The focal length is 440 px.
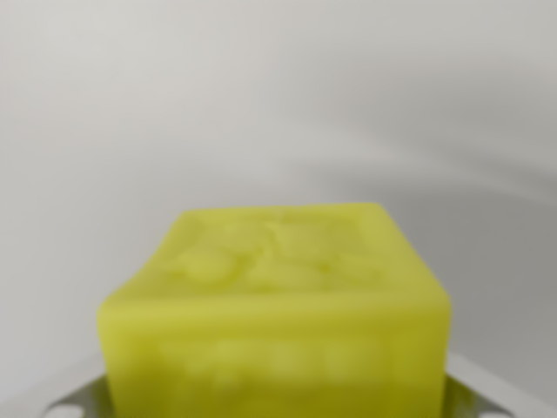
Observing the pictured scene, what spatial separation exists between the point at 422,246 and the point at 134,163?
155 mm

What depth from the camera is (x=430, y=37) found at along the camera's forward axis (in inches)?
8.05

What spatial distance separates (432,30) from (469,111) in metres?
0.04

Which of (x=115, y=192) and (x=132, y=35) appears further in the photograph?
(x=115, y=192)

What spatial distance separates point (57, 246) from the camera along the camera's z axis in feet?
0.77

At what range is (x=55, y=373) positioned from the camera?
256 millimetres

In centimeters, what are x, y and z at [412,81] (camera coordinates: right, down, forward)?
(6.0, -6.1, 21.0)

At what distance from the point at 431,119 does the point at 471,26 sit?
0.04 meters

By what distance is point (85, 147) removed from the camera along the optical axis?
0.22 metres

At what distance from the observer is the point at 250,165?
0.22 metres

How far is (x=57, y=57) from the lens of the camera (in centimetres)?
20.7

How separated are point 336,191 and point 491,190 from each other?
78 millimetres

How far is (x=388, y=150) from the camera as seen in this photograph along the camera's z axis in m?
0.22

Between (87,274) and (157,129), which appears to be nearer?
(157,129)

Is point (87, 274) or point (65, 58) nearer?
point (65, 58)

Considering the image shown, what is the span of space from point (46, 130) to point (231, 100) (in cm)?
9.2

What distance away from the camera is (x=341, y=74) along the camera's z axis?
209mm

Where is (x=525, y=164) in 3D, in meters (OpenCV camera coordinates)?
(0.119, -0.023, 0.221)

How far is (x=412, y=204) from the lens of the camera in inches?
8.95

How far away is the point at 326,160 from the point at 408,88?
0.05 metres

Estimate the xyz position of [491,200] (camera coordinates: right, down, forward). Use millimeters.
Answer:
(105, -5, 227)
